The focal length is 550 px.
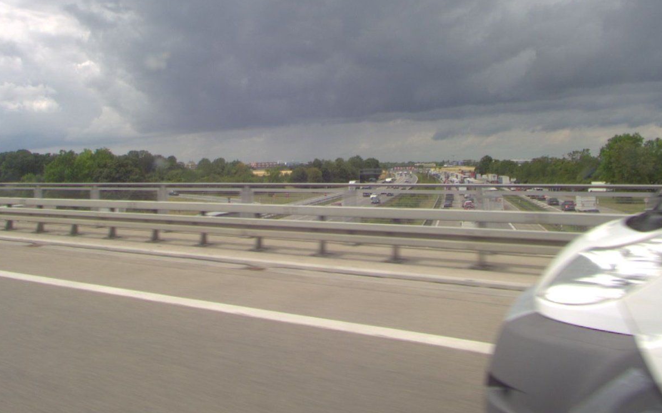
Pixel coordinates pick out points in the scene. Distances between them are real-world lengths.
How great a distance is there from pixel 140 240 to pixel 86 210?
163cm

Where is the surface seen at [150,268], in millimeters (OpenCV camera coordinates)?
(-2906, 966, 8675)

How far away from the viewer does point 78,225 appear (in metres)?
12.7

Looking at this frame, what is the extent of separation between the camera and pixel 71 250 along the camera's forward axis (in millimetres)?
10589

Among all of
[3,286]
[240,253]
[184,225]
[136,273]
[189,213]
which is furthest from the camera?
[189,213]

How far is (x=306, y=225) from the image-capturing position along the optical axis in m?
9.22

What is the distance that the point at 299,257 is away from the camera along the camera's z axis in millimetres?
9337

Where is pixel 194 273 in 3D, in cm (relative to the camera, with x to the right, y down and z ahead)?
(-210, 99, 836)

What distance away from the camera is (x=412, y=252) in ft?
31.3

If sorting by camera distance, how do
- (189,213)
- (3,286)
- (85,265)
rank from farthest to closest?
(189,213) → (85,265) → (3,286)

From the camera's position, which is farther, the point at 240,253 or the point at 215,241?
the point at 215,241

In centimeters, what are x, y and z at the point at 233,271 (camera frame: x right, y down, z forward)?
(-153, 98, 850)

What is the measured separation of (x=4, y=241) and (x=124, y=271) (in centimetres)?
525

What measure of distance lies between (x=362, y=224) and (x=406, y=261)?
1.56 meters

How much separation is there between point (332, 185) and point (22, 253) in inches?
239

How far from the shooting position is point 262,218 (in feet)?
31.7

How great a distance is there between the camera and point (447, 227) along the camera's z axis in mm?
9410

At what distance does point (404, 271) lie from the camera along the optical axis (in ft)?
26.9

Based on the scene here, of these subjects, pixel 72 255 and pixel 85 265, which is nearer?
pixel 85 265

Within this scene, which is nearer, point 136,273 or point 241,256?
point 136,273

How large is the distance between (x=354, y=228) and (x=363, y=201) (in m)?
1.43

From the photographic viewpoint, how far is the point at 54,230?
43.0 ft

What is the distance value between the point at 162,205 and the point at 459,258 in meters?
5.96
